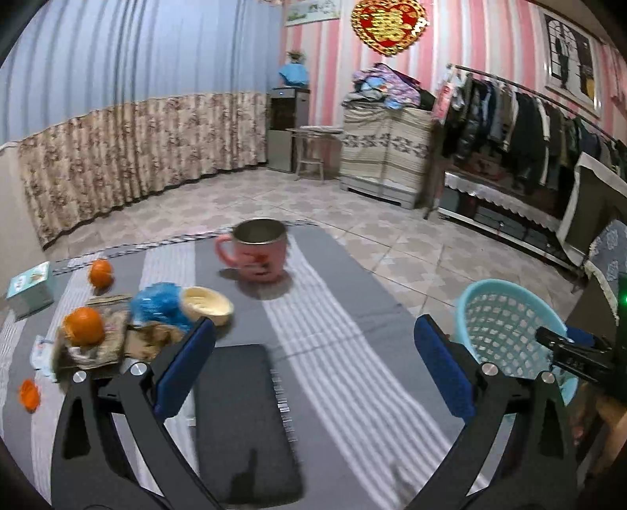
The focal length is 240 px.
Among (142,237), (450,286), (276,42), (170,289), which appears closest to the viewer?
(170,289)

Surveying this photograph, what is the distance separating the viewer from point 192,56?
5.139ft

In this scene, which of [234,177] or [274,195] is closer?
[274,195]

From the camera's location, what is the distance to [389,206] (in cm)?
201.3

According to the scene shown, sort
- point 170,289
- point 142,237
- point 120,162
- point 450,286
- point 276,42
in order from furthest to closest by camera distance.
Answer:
point 276,42 > point 120,162 > point 142,237 > point 450,286 > point 170,289

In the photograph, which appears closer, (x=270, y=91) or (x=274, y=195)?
(x=274, y=195)

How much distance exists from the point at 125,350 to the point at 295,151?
274.4cm

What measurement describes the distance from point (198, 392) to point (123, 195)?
7.667 ft

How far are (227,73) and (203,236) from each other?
8.435 feet

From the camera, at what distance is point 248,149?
8.786 feet

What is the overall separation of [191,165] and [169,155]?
0.983ft

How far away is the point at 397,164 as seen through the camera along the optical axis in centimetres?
185.2

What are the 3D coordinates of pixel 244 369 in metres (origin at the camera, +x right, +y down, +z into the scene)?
(-0.063, 0.106, 0.201)

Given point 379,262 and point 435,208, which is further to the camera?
point 435,208

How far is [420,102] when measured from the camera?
161.7cm

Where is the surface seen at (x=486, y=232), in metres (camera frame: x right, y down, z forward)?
(1.492, -0.185, 1.710)

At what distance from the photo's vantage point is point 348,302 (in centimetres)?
31.1

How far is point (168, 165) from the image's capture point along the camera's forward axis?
2.007 meters

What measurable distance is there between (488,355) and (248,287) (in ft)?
1.534

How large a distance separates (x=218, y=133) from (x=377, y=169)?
1.740m

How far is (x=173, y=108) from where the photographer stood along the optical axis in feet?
5.743

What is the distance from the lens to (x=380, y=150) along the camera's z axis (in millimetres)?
1880

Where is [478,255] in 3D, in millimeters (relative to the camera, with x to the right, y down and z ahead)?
(1130, 12, 1402)
